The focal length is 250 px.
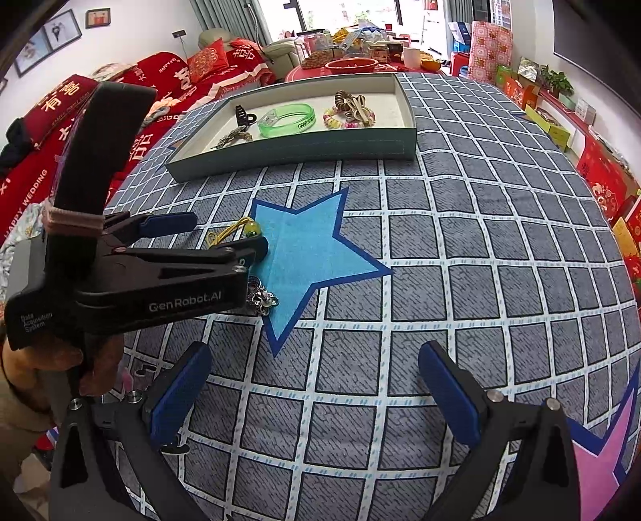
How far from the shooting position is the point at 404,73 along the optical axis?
35.3 centimetres

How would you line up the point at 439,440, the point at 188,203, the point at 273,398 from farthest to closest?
the point at 188,203, the point at 273,398, the point at 439,440

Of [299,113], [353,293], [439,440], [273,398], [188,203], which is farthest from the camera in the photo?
[299,113]

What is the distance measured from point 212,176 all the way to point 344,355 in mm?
249

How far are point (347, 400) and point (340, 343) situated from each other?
1.31 inches

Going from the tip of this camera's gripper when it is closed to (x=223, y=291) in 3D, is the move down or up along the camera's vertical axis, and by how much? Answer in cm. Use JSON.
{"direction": "up", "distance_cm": 2.8}

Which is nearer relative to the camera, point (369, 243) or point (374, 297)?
point (374, 297)

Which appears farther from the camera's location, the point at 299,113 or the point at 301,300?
the point at 299,113

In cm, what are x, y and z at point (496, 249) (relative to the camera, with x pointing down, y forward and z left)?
(-1.8, 14.1, -13.1)

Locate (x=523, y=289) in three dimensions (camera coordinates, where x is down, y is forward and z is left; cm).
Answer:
(1.1, 12.3, -14.3)

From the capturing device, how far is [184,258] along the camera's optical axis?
0.118m

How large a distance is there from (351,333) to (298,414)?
5.6 cm

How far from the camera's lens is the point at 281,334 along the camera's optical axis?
147 mm

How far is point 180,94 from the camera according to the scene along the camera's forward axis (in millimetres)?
1372

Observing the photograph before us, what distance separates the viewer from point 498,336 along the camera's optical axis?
114 mm

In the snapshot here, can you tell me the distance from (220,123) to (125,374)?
0.386 metres

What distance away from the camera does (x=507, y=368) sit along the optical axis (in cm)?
10.3

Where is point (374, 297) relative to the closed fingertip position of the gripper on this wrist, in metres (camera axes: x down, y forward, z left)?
(-0.022, 0.017, -0.036)

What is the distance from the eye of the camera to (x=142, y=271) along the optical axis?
0.090 meters

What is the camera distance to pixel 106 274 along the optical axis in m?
0.074

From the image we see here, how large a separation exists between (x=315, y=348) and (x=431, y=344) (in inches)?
2.59

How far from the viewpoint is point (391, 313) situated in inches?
5.47

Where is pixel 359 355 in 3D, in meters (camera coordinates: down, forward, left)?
(0.045, 0.131, -0.025)

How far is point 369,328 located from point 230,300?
7.8 cm

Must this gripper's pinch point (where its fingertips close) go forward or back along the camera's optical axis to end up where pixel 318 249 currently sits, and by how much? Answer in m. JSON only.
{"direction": "forward", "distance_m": 0.043}

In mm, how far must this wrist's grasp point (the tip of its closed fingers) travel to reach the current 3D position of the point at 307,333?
16
